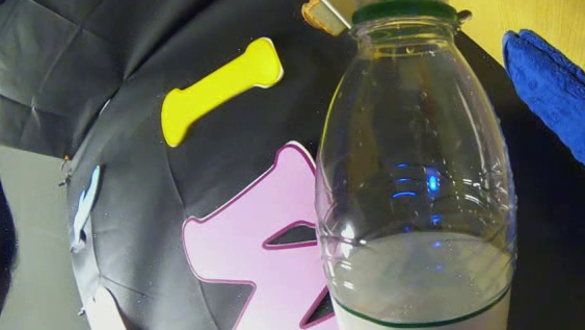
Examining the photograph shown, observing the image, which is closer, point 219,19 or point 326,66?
point 326,66

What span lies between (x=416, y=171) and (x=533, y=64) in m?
0.313

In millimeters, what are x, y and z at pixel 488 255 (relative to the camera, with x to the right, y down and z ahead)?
(52, 29, 76)

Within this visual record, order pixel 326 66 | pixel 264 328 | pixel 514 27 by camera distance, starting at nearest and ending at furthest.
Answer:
pixel 514 27, pixel 264 328, pixel 326 66

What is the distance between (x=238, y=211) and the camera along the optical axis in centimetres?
52.1

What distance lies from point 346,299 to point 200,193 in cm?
53.7

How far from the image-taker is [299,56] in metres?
0.587

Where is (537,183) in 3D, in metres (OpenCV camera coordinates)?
(0.285, 0.023, 0.313)

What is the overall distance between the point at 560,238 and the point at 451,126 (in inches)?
13.41

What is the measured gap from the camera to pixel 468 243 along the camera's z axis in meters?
0.077

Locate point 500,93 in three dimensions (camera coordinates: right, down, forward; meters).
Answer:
(0.277, -0.120, 0.384)

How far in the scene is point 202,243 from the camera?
0.549 m

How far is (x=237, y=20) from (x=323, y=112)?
413 mm

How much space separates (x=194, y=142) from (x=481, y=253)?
63.3 centimetres

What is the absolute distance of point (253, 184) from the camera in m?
0.525

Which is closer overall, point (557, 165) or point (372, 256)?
point (372, 256)

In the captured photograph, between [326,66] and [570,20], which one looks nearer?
[570,20]

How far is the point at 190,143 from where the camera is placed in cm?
66.0

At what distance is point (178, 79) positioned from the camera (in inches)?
30.43

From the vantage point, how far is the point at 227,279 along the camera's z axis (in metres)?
0.493

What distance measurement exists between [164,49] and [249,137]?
0.535 meters

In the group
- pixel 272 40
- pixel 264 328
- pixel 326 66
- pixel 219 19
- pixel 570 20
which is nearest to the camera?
pixel 570 20

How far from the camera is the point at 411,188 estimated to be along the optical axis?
80mm
